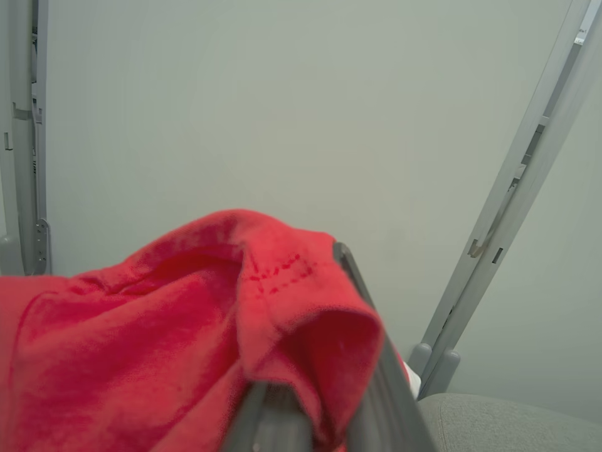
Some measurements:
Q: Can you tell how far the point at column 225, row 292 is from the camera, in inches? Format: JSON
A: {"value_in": 3.7}
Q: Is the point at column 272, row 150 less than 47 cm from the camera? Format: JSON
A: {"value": false}
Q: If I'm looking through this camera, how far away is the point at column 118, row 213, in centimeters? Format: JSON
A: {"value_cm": 72.6}
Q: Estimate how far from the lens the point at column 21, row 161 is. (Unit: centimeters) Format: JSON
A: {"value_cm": 66.6}
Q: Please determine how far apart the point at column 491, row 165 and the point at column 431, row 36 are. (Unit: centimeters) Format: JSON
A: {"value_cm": 25.5}
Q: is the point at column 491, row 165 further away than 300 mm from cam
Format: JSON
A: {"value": true}
